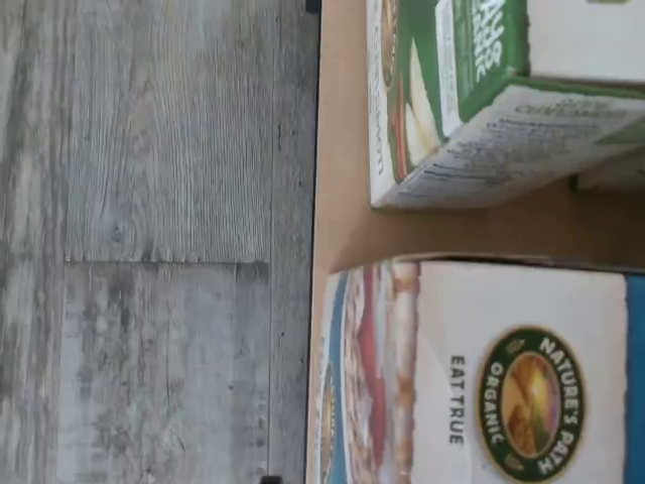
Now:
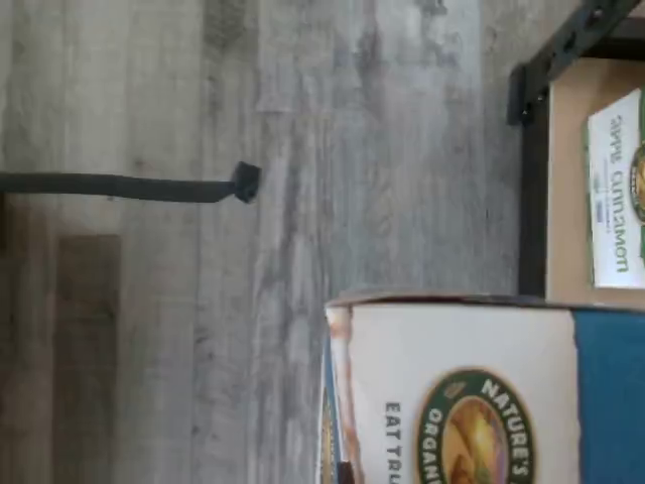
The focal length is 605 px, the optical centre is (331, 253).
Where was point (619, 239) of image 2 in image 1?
[376, 123]
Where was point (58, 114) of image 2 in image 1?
out of view
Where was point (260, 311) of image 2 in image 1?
out of view
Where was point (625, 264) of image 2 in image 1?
[380, 157]
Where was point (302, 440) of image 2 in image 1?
[22, 423]
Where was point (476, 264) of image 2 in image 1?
[263, 192]
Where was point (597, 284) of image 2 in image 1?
[371, 199]
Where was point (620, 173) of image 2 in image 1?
[376, 26]
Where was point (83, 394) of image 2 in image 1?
out of view
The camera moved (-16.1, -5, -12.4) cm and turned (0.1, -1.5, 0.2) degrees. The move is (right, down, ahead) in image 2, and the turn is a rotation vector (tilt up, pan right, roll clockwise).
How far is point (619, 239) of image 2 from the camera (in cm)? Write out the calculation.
Same point in image 1: (376, 123)
Lens distortion: small
Corrected for the turn = (376, 123) rotated by (-0.1, 1.5, -0.2) degrees = (391, 124)
Parallax in x = 391 - 619 = -228 px
Pixels from centre = 391 - 331 = 60 px
Depth = (focal length * move right - pixels from centre * move ahead) / parallax = (605 * (-16.1) - 60 * (-12.4)) / (-228) = (-9740.5 - (-744)) / (-228) = -8996.5 / (-228) = 39.5 cm
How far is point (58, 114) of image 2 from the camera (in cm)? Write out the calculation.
Same point in image 1: out of view, so can't triangulate
Depth ≈ 53.9 cm
